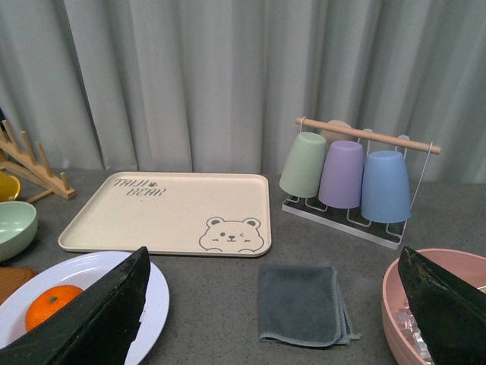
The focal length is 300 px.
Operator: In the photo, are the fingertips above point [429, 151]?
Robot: no
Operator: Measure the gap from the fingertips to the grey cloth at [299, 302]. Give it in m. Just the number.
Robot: 0.366
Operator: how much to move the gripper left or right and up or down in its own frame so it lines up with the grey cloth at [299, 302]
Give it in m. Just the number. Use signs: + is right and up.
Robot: (0.071, -0.288)
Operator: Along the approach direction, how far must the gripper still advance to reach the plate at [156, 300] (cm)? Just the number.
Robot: 19.7
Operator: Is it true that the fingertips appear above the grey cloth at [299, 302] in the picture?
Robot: yes
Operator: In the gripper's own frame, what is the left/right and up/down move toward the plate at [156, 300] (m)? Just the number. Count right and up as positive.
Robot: (-0.125, -0.267)
